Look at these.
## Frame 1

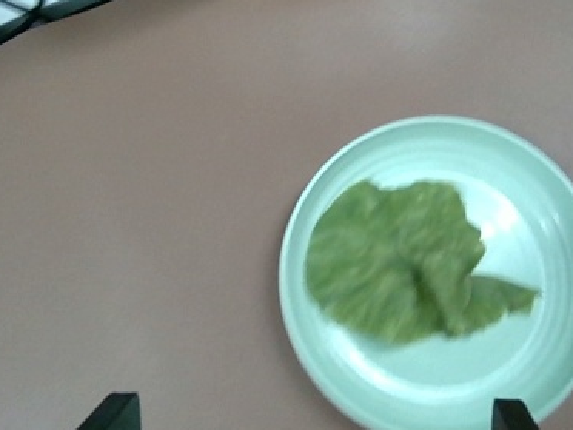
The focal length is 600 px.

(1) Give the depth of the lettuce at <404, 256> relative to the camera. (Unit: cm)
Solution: Somewhere near 35.7 cm.
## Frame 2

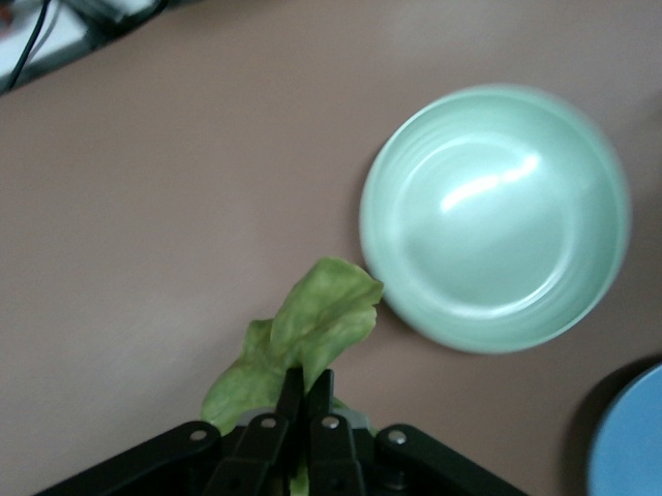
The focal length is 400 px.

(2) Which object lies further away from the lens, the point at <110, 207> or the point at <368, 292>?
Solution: That would be the point at <110, 207>.
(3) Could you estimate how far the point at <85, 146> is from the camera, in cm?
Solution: Looks like 33.3 cm.
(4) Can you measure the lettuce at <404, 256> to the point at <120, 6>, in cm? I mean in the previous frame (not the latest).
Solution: They're about 26.1 cm apart.
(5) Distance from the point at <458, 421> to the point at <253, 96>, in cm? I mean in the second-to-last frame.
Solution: Around 24.4 cm.
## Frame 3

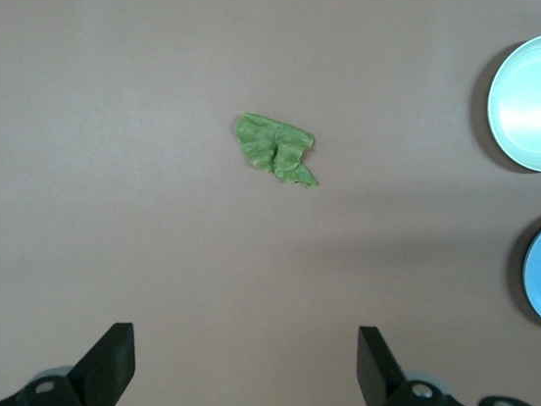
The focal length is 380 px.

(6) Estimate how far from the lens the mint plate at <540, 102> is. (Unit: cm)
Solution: Roughly 56.4 cm from the viewpoint.
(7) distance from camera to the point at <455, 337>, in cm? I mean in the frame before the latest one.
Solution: That's 31.2 cm.
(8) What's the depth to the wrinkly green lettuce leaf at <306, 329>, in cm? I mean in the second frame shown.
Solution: Close to 16.1 cm.
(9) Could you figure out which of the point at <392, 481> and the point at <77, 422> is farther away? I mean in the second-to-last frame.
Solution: I think the point at <77, 422>.
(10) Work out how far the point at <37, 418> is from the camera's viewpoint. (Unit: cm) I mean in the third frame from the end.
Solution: Around 37.5 cm.
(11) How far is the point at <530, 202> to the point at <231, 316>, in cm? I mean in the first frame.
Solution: About 20.3 cm apart.
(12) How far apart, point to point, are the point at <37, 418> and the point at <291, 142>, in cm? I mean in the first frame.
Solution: I get 22.8 cm.
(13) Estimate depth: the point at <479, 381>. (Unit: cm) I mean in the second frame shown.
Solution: Roughly 32.2 cm from the viewpoint.
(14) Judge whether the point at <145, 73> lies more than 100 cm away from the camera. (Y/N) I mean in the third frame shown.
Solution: N
